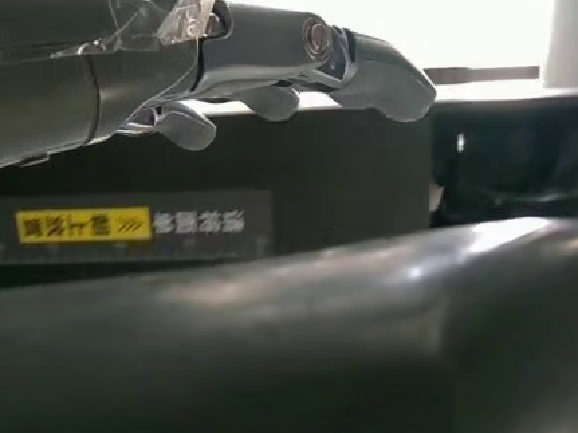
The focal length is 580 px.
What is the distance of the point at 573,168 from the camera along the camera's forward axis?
36.4cm

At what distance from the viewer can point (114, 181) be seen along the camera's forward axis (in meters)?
0.37

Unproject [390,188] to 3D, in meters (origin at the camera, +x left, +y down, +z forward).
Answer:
(-0.064, -0.017, 0.369)

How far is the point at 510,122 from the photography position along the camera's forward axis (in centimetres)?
35.9

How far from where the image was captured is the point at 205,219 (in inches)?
14.90

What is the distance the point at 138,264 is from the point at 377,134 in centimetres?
17.9

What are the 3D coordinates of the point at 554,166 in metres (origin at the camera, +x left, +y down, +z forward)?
(-0.164, -0.030, 0.364)

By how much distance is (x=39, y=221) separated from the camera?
0.38 meters

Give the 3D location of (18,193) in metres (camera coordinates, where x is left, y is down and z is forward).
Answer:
(0.180, -0.015, 0.378)

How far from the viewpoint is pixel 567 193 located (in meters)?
0.37

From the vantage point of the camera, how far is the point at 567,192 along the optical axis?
0.37 meters

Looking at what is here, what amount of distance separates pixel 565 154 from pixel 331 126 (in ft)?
0.47

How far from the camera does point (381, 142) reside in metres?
0.36

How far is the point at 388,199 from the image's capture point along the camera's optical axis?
0.37m
